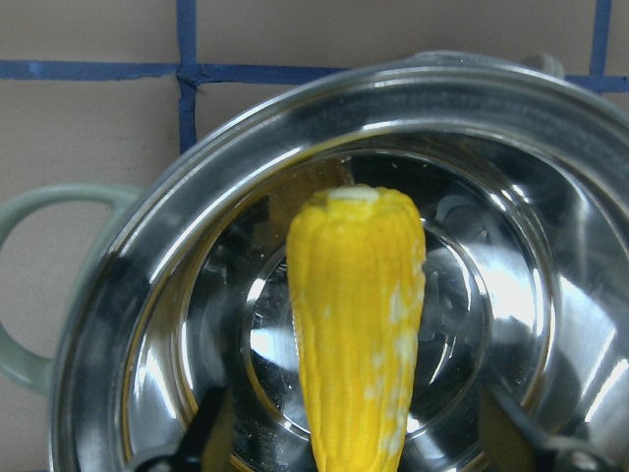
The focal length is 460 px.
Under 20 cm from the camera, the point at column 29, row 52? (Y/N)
N
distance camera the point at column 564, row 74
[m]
0.272 m
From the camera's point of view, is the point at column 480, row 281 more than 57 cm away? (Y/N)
N
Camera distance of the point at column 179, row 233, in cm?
13.8 cm
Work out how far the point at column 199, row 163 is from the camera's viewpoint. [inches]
5.2 in
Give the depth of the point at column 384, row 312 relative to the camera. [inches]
7.2 in
